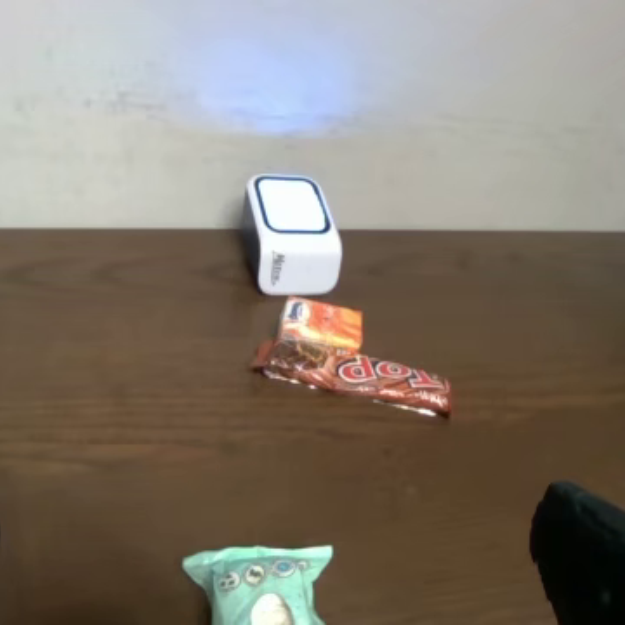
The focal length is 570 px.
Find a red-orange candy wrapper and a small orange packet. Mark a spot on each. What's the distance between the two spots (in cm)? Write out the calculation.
Red-orange candy wrapper: at (297, 361), depth ≈ 48.4 cm
Small orange packet: at (316, 322), depth ≈ 52.1 cm
Gap across the image ≈ 3.9 cm
Depth gap = 52.1 − 48.4 = 3.7 cm
Total distance = √(gap across the image² + depth gap²) = √(3.9² + 3.7²) = 5.4 cm
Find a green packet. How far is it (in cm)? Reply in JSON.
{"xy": [254, 580], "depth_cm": 30.2}
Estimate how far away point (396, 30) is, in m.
0.612
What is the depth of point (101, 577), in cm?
32.0
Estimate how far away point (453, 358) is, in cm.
54.4
